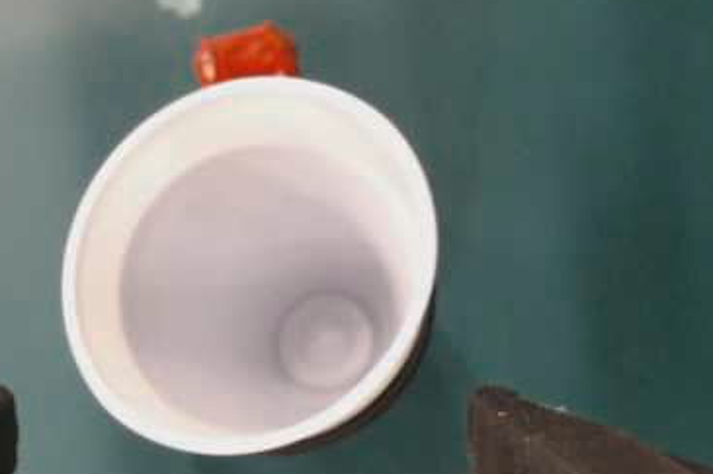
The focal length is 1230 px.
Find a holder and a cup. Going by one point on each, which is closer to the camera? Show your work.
Holder: pixel (385, 389), depth ≈ 24.7 cm
Cup: pixel (254, 291), depth ≈ 30.2 cm
Compare the depths: 24.7 < 30.2
Closer to the camera: holder
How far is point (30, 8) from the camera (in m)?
0.333
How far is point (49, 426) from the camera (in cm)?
32.6
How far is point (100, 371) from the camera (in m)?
0.244
